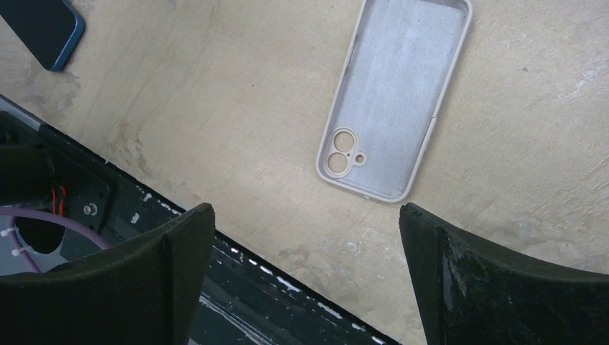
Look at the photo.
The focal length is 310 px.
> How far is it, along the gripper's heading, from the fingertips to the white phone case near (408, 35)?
About 14.2 cm.
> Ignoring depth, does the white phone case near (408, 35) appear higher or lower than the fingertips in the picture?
The white phone case near (408, 35) is higher in the picture.
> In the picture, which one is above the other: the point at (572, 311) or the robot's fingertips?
In the picture, the robot's fingertips are above the point at (572, 311).
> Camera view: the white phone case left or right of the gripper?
The answer is right.
